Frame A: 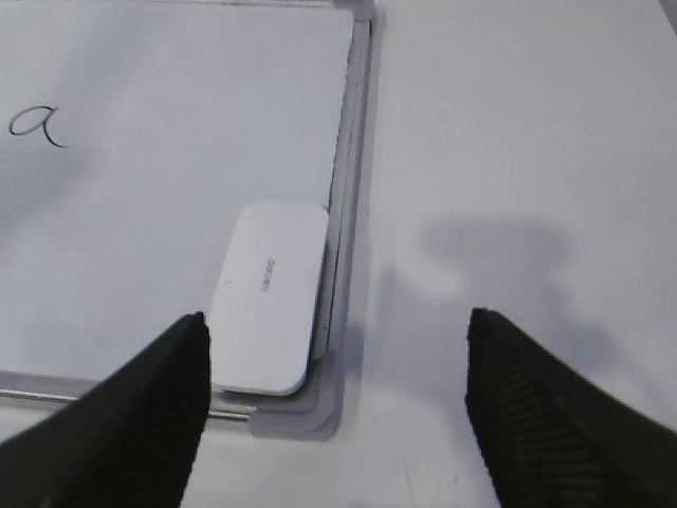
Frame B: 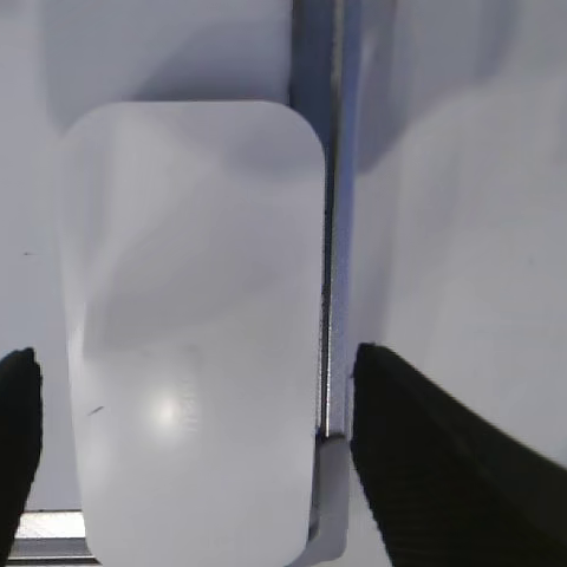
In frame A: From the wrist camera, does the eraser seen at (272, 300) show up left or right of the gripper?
left

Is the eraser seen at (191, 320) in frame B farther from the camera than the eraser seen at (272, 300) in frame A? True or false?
false

